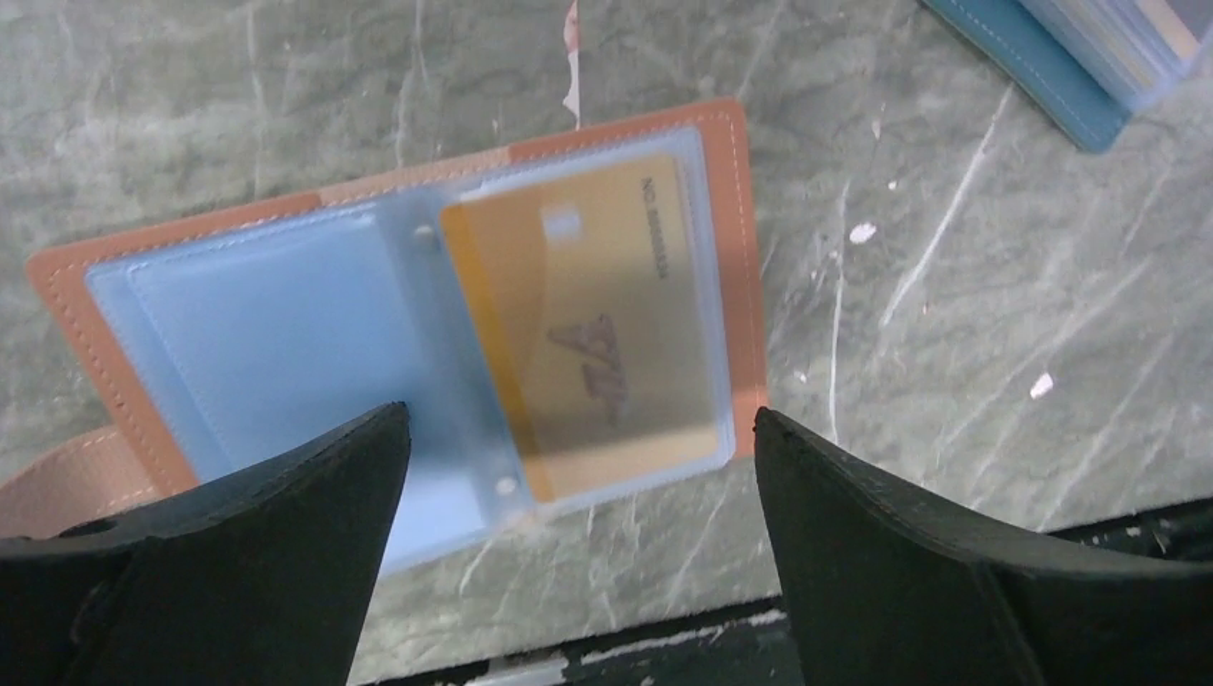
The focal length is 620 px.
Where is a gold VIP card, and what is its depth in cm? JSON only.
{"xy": [570, 249], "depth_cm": 14.4}
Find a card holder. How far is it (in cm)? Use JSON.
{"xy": [296, 320], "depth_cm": 13.9}
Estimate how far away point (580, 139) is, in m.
0.14
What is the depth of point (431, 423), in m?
0.15
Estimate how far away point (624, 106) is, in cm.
14.8
